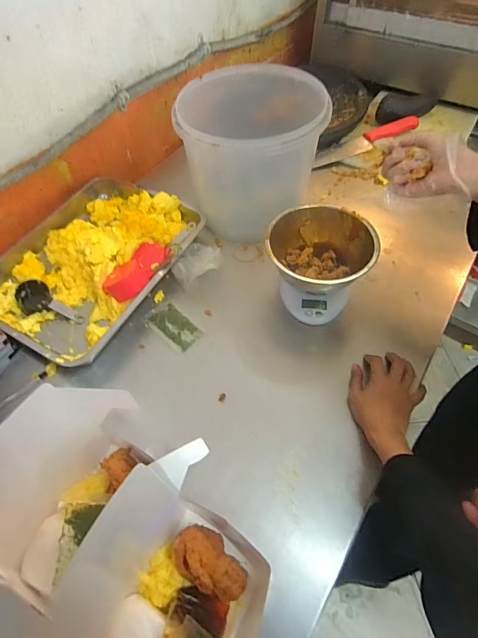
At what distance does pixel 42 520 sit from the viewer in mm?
464

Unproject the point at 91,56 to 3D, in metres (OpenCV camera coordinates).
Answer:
(-0.269, -0.478, 0.638)

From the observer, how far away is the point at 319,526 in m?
0.488

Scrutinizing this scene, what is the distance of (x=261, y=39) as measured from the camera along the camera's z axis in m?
0.964

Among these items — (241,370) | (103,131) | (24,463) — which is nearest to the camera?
(24,463)

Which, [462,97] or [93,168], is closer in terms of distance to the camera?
[93,168]

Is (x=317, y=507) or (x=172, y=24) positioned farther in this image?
(x=172, y=24)

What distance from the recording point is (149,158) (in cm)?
87.7

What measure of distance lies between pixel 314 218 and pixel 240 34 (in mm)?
601

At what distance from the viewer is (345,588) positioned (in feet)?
3.717

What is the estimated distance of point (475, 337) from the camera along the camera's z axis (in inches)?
57.65

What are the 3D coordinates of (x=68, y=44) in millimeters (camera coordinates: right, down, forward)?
(-293, -471, 597)

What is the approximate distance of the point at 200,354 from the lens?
615 millimetres

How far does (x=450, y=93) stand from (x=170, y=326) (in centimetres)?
92.5

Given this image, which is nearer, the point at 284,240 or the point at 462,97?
the point at 284,240

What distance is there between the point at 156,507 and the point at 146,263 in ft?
1.295

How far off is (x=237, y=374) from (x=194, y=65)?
2.316ft

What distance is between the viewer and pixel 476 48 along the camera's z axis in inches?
32.14

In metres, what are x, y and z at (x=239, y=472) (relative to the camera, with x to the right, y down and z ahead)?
(-0.002, 0.202, 0.525)

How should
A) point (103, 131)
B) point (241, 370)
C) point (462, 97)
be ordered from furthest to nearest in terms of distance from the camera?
point (462, 97)
point (103, 131)
point (241, 370)

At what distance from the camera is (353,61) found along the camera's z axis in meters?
1.081

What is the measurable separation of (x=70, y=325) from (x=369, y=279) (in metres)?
0.529

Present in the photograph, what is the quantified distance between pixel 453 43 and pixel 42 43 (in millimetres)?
854
